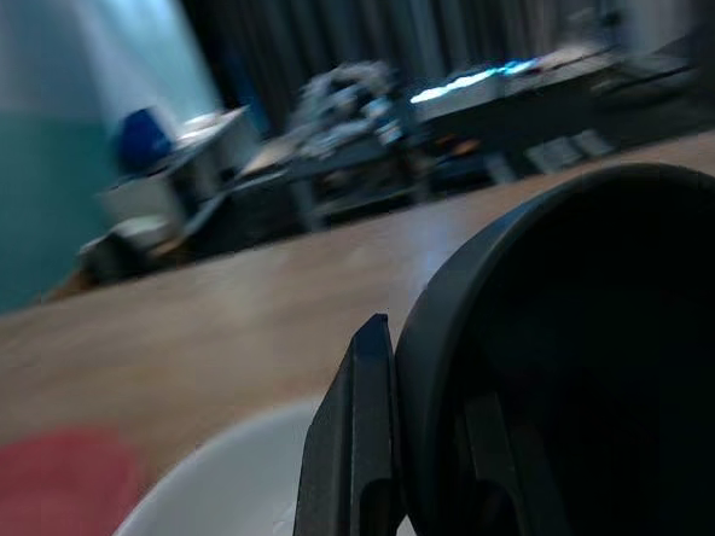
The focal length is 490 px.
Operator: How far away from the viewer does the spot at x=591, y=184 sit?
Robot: 76 millimetres
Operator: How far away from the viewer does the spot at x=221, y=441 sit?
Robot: 226 millimetres
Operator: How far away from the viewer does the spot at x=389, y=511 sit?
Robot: 64 millimetres
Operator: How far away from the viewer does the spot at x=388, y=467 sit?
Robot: 64 millimetres
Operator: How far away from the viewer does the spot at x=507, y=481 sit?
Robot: 64 millimetres
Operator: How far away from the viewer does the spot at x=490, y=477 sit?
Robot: 65 millimetres
